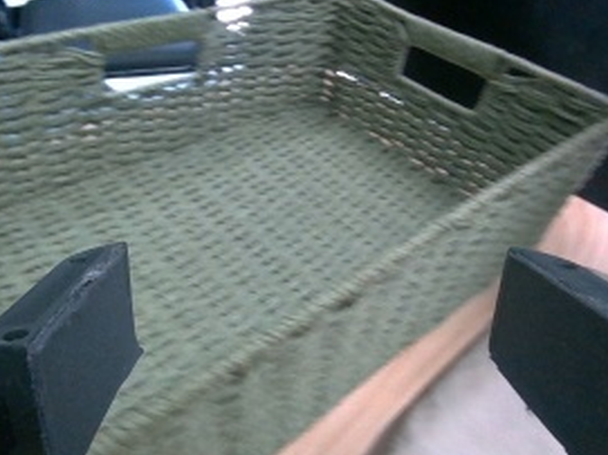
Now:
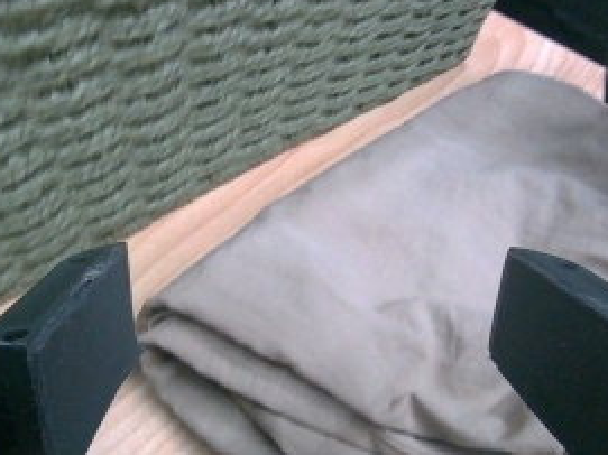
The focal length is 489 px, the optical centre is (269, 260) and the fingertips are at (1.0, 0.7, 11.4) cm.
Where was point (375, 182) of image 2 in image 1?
[486, 395]
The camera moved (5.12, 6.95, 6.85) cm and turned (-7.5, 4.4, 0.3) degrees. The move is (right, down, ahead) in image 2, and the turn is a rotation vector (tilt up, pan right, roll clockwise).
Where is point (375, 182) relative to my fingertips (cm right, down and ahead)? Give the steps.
Match in image 1: (486, 395)
Lens distortion: small
Without the rotation = (486, 395) rotated by (7.5, -4.4, -0.3) degrees = (438, 324)
Shift in y = 324 - 182 = 142 px
Pixels from centre = 324 - 260 = 64 px
Depth = (focal length * move down - pixels from centre * move ahead) / shift = (489 * 6.95 - 64 * 6.85) / 142 = (3398.55 - 438.4) / 142 = 2960.15 / 142 = 20.8 cm
Right of the camera = (x - centre x) * depth / focal length = (375 - 269) * 20.8 / 489 = 4.5 cm
Down from the camera = (y - centre y) * depth / focal length = (182 - 260) * 20.8 / 489 = -3.3 cm
From the fingertips = (right, down, depth) - fingertips = (4.5, -3.3, 20.8) - (1.0, 0.7, 11.4) = (3.5, -4.0, 9.4) cm
Between the fingers? no
